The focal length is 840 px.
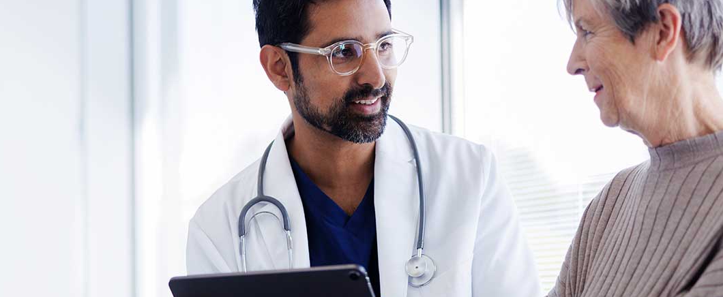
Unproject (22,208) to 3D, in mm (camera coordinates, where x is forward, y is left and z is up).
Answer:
(2152, 867, -153)

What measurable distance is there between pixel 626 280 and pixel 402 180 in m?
0.63

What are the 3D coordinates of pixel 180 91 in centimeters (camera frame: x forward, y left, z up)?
(236, 51, 16)

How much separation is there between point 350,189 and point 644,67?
77cm

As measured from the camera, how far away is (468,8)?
2.39 m

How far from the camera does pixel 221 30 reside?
2.44 m

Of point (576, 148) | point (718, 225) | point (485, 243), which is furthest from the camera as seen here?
point (576, 148)

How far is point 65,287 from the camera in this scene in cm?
221

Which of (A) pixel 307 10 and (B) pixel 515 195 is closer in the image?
(A) pixel 307 10

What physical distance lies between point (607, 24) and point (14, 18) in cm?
167

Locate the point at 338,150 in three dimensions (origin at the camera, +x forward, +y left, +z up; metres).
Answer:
(1.68, 0.05, 0.00)

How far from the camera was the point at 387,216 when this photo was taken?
1.55 m

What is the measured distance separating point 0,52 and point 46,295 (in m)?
0.64

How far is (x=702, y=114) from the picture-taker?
1034mm

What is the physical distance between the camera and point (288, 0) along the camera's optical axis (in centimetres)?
168

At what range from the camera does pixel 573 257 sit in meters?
1.23

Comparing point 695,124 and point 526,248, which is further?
point 526,248

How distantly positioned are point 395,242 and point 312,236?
18 cm

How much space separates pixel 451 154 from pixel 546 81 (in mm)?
520

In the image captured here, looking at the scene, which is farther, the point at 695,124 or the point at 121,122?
the point at 121,122

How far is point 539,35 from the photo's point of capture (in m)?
2.11

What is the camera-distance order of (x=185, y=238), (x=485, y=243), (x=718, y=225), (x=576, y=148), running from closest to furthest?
(x=718, y=225)
(x=485, y=243)
(x=576, y=148)
(x=185, y=238)

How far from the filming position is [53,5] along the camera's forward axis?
7.52 ft
